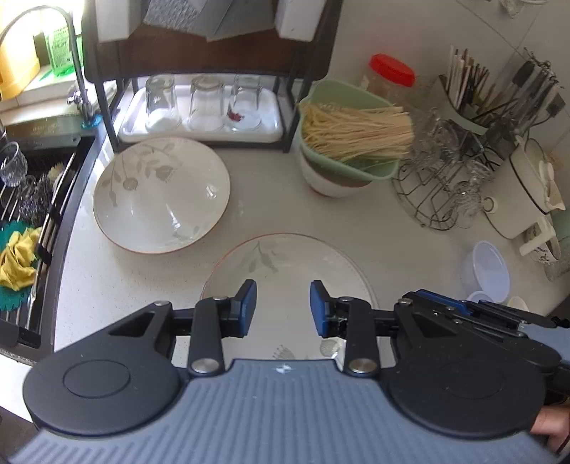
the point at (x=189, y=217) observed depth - 0.34m
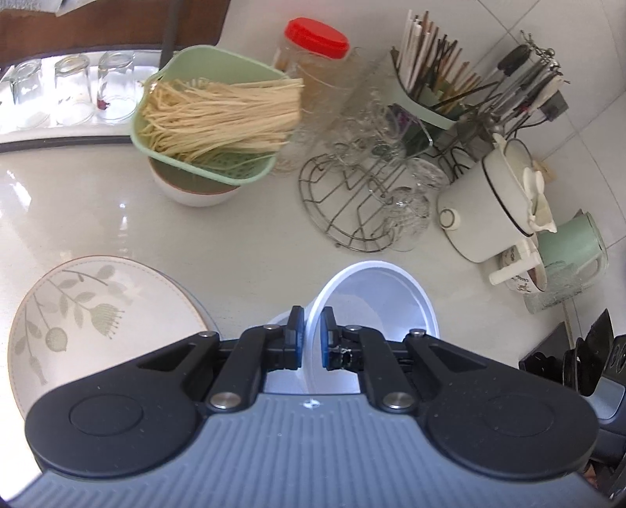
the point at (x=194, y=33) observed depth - 0.27m
